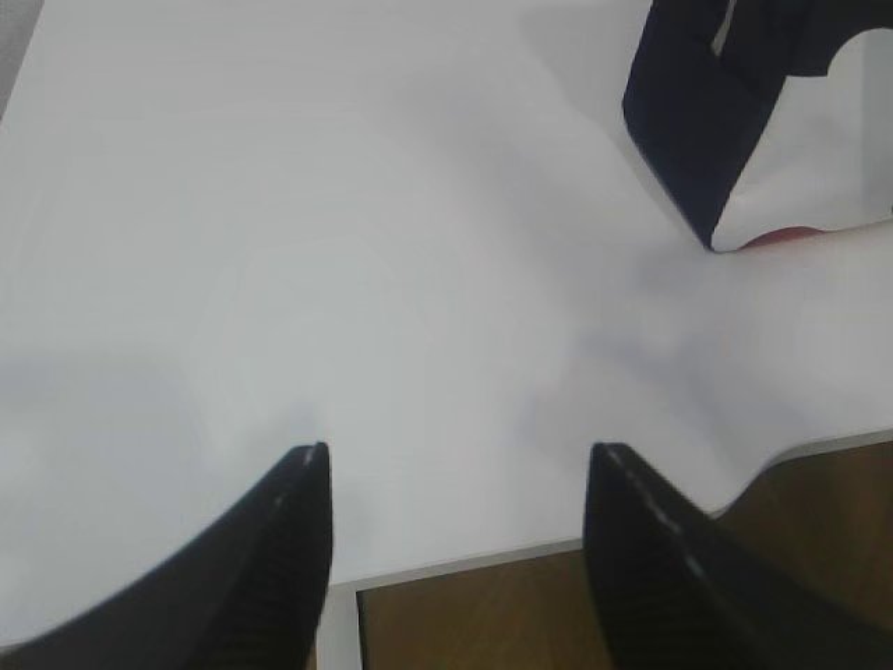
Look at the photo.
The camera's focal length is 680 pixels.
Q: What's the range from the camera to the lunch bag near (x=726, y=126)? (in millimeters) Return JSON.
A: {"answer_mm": 383}
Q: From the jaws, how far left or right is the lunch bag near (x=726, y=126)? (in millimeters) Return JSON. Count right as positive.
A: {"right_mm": 150}
